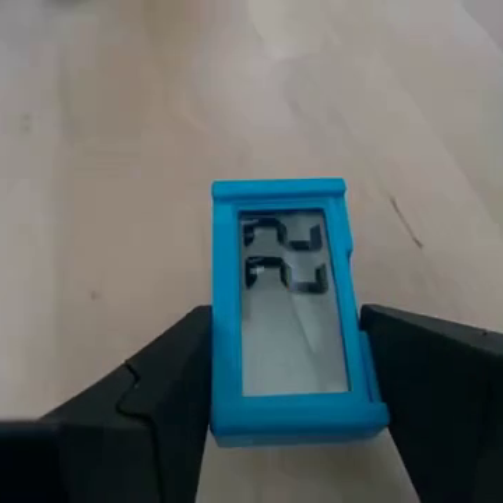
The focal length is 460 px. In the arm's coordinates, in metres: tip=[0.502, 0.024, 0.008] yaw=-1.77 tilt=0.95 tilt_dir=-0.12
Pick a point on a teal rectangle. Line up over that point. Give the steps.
Teal rectangle: at (281, 303)
Where the gripper would land: (295, 327)
Gap right in the picture ≈ -0.003 m
Gap up in the picture ≈ 0.003 m
Picture right, in the arm's axes = (cos(yaw), sin(yaw)) = (cos(-1.77), sin(-1.77)) = (-0.198, -0.980)
Picture up, in the arm's axes = (-sin(yaw), cos(yaw)) = (0.980, -0.198)
Move = gap right × picture right + gap up × picture up = -0.003 × (-0.198, -0.980) + 0.003 × (0.980, -0.198) = (0.004, 0.002) m
Goal = tip + move = (0.502, 0.024) + (0.004, 0.002) = (0.506, 0.026) m
Distance to move = √(0.004² + 0.002²) = 0.004 m
Lined up to begin with (within 0.02 m)? 0.004 < 0.02, so yes
